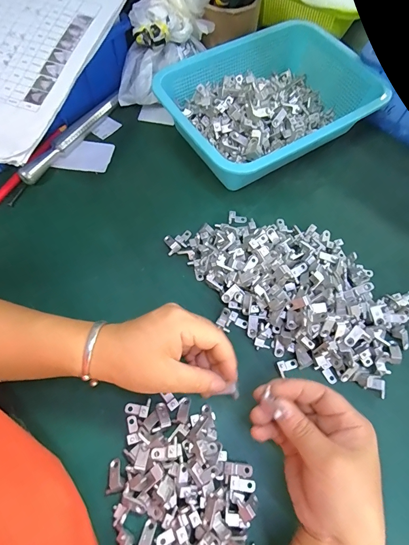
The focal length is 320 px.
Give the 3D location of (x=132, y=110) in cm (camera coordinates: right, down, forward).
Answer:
(-10.5, -23.5, 45.8)

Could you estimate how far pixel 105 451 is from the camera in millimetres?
284

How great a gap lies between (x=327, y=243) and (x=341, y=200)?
0.288 ft

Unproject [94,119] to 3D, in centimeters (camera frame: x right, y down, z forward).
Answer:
(-15.1, -21.0, 43.4)

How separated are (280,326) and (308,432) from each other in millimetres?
112

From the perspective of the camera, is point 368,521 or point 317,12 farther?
point 317,12

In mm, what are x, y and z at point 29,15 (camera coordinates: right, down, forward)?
(-200, -293, 359)

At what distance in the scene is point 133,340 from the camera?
0.239 meters

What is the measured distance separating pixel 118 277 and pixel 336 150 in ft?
1.130

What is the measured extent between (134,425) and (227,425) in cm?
8.7

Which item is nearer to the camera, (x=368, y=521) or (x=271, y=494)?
(x=368, y=521)

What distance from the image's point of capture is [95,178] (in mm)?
413

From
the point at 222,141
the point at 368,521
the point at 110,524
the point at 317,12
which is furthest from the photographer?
the point at 317,12

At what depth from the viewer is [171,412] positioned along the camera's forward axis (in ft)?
0.972

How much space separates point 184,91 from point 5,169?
0.253 metres

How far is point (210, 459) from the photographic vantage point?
0.271m

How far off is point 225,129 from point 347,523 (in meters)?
0.365

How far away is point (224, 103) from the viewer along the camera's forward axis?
369 millimetres

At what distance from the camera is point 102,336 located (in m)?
0.247

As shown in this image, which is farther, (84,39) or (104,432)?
(84,39)

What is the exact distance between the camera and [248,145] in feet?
1.184

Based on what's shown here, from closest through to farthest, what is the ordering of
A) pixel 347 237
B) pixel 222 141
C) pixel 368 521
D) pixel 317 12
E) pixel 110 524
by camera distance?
1. pixel 368 521
2. pixel 110 524
3. pixel 222 141
4. pixel 347 237
5. pixel 317 12

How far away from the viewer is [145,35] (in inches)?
15.62
